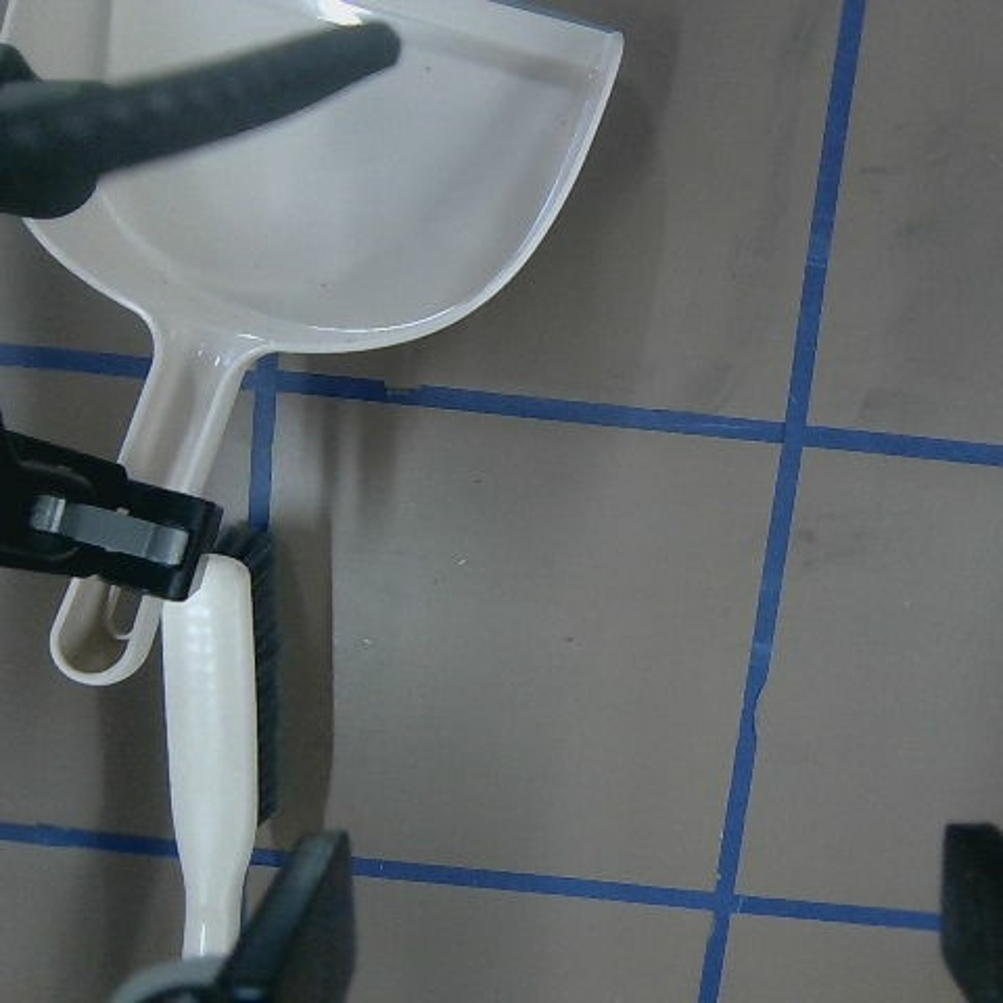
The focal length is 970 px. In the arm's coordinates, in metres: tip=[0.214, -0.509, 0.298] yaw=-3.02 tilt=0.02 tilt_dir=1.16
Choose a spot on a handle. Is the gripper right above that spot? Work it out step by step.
Handle: at (207, 627)
Spot straight below the gripper: (606, 555)
Gap right in the picture ≈ -0.170 m
Gap up in the picture ≈ -0.019 m
Picture right, in the arm's axes = (cos(yaw), sin(yaw)) = (cos(-3.02), sin(-3.02)) = (-0.993, -0.121)
Picture up, in the arm's axes = (-sin(yaw), cos(yaw)) = (0.121, -0.993)
Move = gap right × picture right + gap up × picture up = -0.170 × (-0.993, -0.121) + (-0.019) × (0.121, -0.993) = (0.167, 0.039) m
Target = tip + move = (0.214, -0.509) + (0.167, 0.039) = (0.381, -0.470) m
Length of the move = √(0.167² + 0.039²) = 0.171 m
Lined up (within 0.02 m)? 0.171 ≥ 0.02, so no
